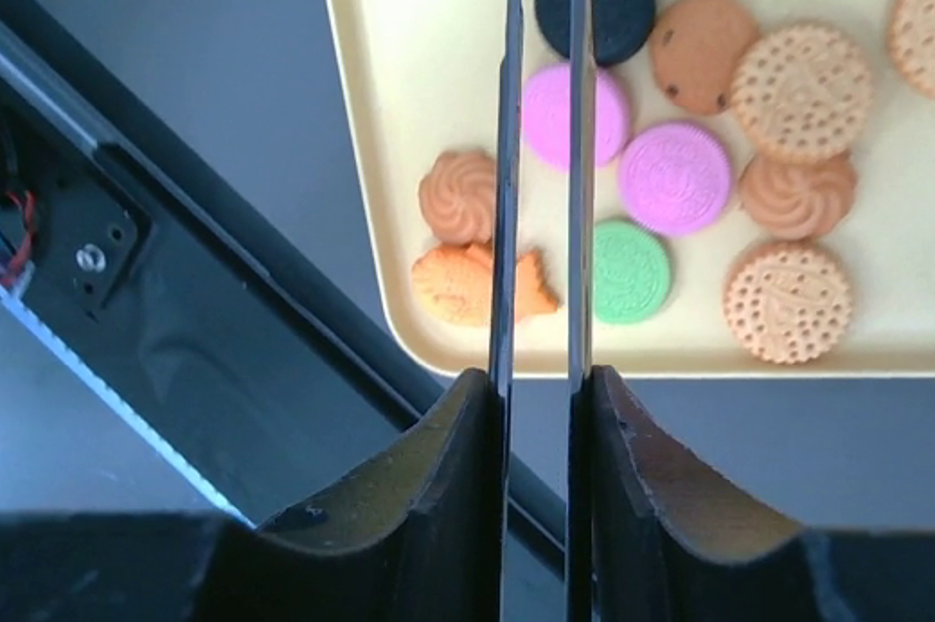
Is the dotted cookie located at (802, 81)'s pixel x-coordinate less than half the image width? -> no
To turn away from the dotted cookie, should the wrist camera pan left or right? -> left
